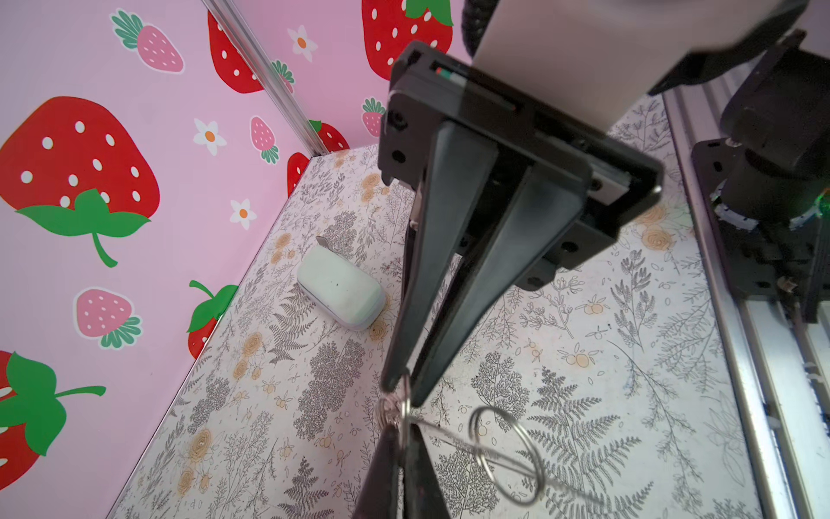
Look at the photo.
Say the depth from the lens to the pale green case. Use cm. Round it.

39

